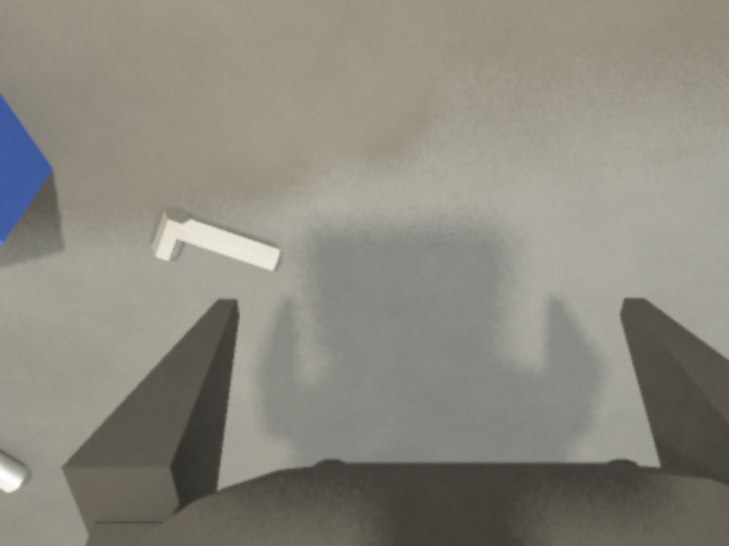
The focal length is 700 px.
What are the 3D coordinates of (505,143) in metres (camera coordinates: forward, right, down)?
(0.205, 0.042, -0.038)

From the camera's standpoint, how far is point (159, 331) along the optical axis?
0.26 metres

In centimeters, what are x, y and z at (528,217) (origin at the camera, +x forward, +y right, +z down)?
(22.3, 5.2, -1.8)

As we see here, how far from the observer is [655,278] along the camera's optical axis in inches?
9.44

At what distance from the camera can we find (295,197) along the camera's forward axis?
0.22m

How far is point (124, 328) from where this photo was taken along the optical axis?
0.26 meters

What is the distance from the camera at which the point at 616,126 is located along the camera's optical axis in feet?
0.66

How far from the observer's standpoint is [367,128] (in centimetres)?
20.2

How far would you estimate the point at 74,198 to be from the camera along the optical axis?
22.0 centimetres

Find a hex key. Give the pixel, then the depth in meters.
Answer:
(209, 238), 0.221 meters

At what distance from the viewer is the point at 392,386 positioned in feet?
0.91
